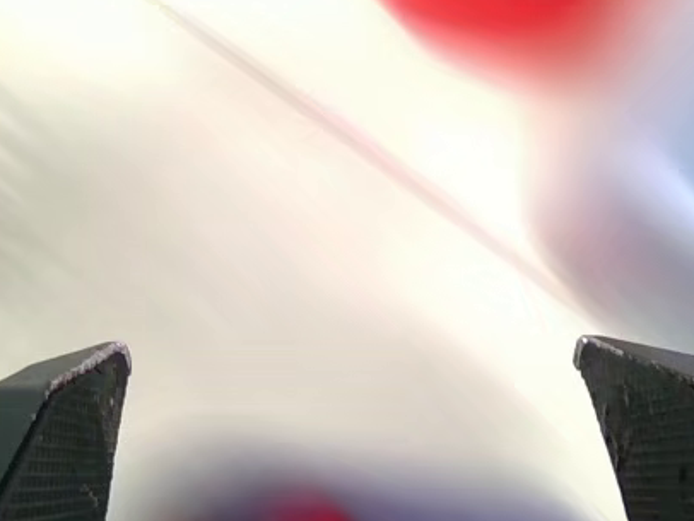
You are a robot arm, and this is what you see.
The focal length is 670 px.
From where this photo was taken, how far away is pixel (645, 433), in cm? 8.7 centimeters
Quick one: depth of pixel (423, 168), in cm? 33.1 centimeters
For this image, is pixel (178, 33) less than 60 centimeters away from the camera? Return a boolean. true
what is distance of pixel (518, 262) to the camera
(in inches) 12.1 inches
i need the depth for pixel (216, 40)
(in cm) 35.6 centimeters
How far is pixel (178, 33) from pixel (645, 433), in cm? 32.7 centimeters
